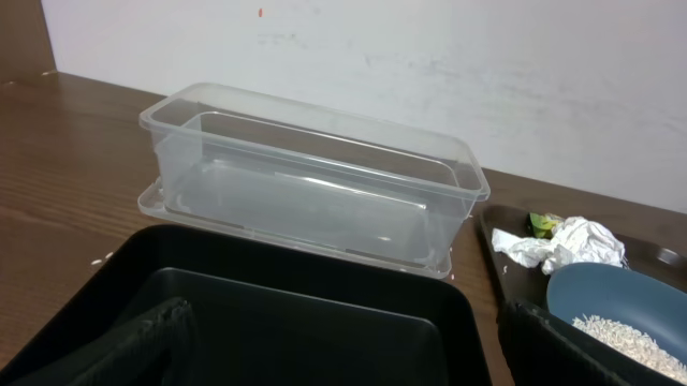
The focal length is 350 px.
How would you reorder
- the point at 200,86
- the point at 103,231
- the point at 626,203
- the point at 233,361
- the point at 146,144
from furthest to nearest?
the point at 626,203, the point at 146,144, the point at 200,86, the point at 103,231, the point at 233,361

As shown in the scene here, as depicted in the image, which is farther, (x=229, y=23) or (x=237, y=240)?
(x=229, y=23)

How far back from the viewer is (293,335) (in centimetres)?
26.6

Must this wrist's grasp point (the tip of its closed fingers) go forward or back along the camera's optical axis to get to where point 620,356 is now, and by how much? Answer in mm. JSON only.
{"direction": "back", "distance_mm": 32}

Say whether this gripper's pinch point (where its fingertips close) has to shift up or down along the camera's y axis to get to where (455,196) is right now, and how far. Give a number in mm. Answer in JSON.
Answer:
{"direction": "up", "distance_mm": 31}

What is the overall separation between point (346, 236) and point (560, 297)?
0.684 ft

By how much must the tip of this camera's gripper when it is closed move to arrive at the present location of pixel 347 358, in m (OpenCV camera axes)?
(0.002, 0.089, 0.163)

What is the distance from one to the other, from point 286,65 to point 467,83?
0.953 ft

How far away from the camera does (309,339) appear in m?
0.265

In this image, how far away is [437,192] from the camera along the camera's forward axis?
0.996 feet

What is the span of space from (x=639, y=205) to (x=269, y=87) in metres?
0.678

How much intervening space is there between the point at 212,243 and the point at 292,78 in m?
0.369

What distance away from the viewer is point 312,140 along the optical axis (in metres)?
0.420

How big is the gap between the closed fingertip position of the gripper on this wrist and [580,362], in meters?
0.054

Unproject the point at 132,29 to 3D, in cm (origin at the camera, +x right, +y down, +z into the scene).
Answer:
(-34.3, -26.5, 55.4)

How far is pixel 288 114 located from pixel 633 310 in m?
0.415

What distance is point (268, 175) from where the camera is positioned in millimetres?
322

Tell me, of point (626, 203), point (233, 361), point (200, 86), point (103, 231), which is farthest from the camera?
point (626, 203)

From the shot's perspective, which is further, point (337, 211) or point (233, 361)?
point (337, 211)

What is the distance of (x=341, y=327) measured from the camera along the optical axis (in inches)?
11.03

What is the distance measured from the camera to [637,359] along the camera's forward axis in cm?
30.6

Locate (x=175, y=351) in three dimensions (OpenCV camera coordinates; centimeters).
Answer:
(-4.4, 4.0, 8.8)

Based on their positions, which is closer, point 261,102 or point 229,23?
point 261,102

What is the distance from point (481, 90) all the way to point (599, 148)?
0.233 m

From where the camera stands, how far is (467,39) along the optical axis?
0.516 meters

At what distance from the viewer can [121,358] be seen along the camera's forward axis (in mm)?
67

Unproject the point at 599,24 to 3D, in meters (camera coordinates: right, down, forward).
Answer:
(0.361, -0.243, 0.492)
